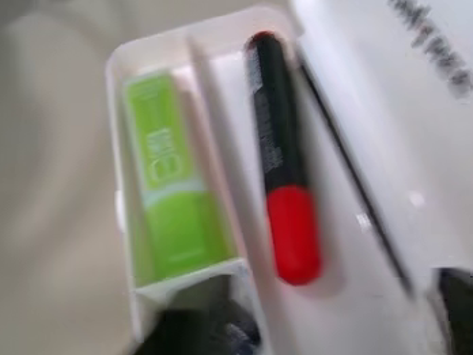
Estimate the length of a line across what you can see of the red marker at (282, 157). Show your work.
Real size ≈ 1.4 cm
Edge pixels: (262, 161), (302, 155)
Size in the image = sqrt((302 - 262)^2 + (161 - 155)^2) = 40 px
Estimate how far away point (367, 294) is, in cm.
16.4
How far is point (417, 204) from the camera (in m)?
0.169
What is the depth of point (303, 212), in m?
0.170
